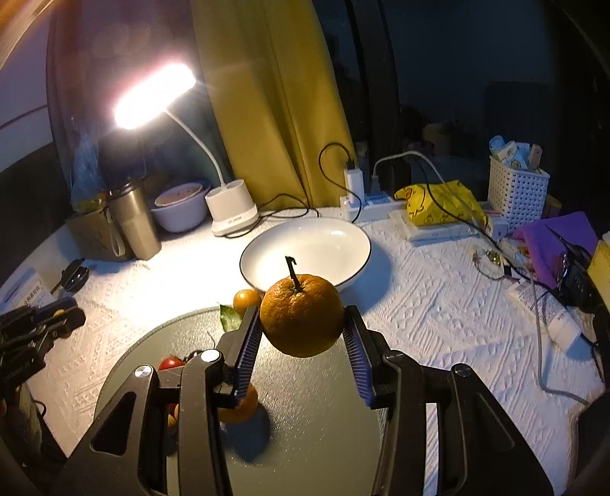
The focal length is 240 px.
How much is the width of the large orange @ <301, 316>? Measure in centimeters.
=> That'd be about 4.0 centimeters.
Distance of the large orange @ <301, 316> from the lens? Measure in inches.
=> The depth is 3.9 inches.
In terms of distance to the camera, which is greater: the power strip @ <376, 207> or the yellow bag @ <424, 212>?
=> That's the power strip.
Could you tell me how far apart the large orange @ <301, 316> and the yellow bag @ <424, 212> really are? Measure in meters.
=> Close to 0.287 meters.
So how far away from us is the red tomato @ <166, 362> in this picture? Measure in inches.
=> The red tomato @ <166, 362> sits about 7.2 inches away.
